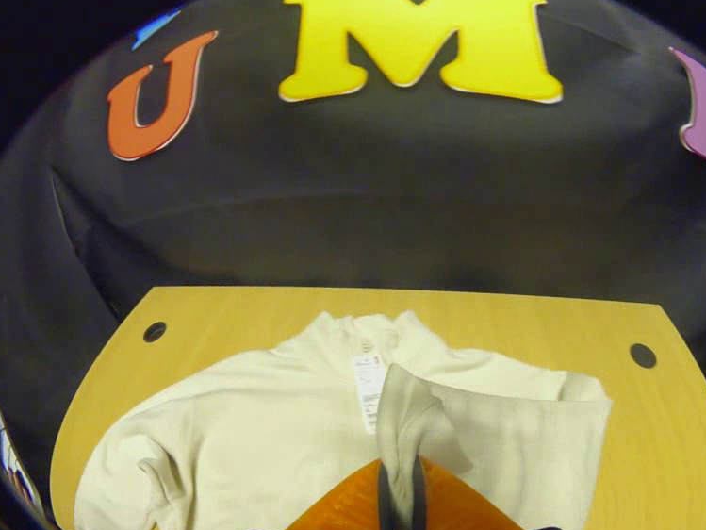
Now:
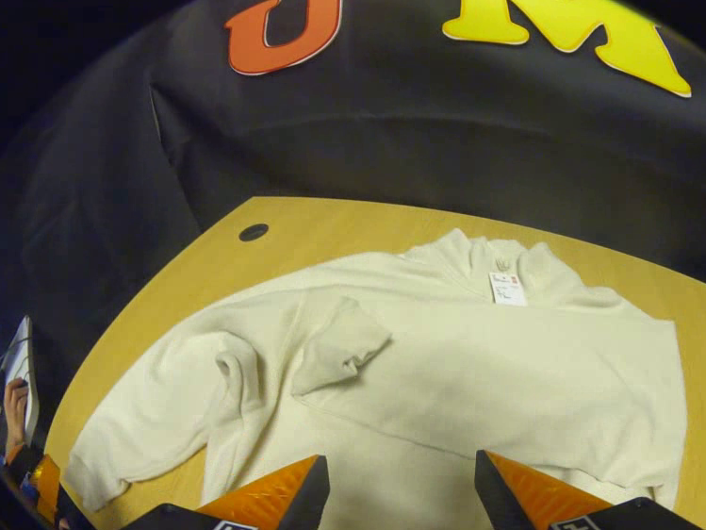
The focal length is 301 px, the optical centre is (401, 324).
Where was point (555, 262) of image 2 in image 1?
[420, 331]
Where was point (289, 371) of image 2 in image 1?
[196, 466]
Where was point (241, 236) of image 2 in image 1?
[145, 336]
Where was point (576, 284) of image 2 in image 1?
[441, 351]
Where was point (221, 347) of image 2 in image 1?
[145, 449]
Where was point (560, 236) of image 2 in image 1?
[433, 292]
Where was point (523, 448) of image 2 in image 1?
hidden
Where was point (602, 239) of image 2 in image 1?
[479, 285]
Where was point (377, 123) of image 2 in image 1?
[240, 208]
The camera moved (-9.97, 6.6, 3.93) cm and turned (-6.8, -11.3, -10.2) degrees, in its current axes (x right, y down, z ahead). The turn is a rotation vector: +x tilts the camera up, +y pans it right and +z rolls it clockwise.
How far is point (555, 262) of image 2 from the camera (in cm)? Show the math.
Match in image 1: (420, 331)
Lens distortion: too large to triangulate
Depth: about 36.1 cm
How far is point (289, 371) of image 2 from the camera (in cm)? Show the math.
Match in image 1: (196, 466)
Lens distortion: too large to triangulate
Depth: about 27.6 cm
